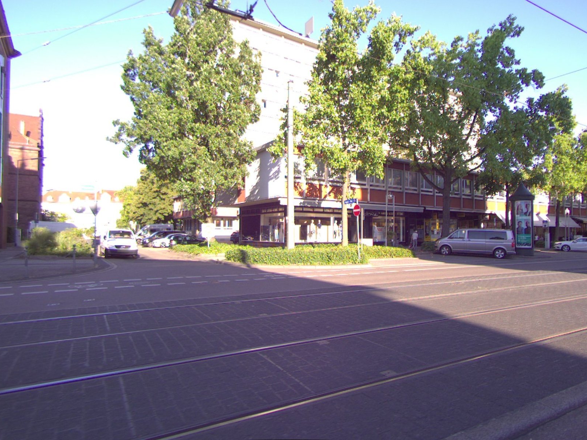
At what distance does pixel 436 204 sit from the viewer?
36.7 metres

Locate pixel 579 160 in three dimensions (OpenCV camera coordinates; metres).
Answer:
(31.99, -6.39, 40.54)

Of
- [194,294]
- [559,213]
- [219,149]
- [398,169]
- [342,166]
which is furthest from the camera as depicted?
[559,213]

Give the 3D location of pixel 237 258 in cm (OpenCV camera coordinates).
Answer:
(-316, 209, 2020)

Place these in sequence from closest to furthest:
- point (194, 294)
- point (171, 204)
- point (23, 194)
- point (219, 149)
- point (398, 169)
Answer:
point (194, 294), point (219, 149), point (398, 169), point (23, 194), point (171, 204)

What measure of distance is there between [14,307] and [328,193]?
23.0 metres

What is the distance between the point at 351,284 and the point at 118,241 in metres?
17.3

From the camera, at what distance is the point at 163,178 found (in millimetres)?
31666

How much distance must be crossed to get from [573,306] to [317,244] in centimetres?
2322

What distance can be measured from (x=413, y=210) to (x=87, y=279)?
29.0 m

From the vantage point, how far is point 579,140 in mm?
40471

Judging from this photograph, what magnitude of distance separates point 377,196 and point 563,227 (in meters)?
40.1

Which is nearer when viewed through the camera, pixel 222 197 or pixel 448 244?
pixel 448 244

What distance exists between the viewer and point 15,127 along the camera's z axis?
68738 millimetres

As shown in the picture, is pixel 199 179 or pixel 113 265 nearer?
pixel 113 265

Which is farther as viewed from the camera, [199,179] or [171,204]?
[171,204]

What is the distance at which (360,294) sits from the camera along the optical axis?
9385 mm

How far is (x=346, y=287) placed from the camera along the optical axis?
37.4ft

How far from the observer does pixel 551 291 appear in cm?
967

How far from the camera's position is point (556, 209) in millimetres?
49844

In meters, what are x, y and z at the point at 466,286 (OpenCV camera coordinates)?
(5.21, 1.91, 10.86)

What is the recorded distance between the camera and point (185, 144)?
85.4ft

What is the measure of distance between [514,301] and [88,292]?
1146 cm
